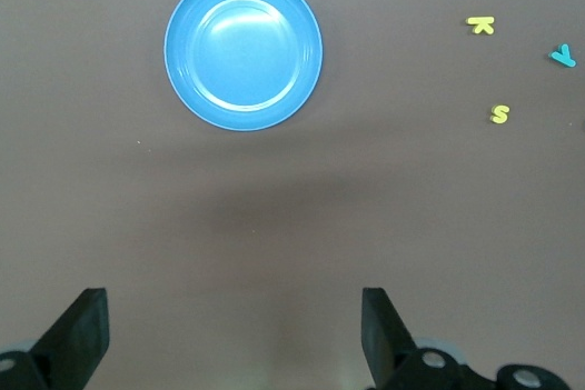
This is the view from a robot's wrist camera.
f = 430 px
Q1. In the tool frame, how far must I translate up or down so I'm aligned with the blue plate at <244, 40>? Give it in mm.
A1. 148 millimetres up

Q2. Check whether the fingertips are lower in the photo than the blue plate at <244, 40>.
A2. yes

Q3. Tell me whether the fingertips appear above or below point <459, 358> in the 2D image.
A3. above

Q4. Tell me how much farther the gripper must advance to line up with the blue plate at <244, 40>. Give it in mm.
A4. 401 millimetres

